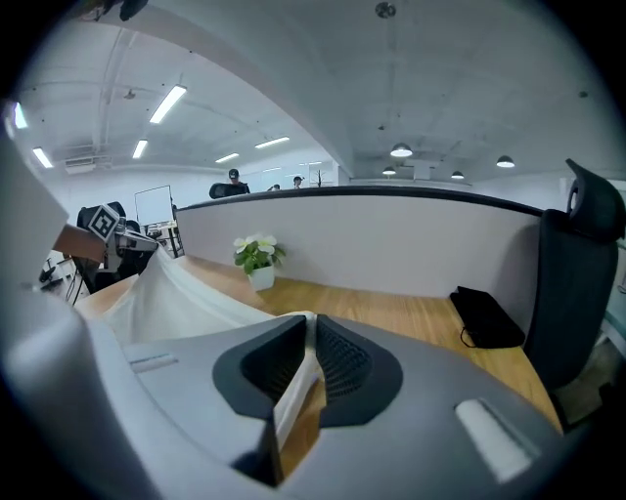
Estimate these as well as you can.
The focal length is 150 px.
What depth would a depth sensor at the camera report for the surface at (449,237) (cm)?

about 25.2 centimetres

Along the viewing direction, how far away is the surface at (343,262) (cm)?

about 35.7 centimetres

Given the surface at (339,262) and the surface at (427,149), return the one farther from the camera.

the surface at (427,149)

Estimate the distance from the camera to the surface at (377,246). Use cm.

about 31.8 centimetres

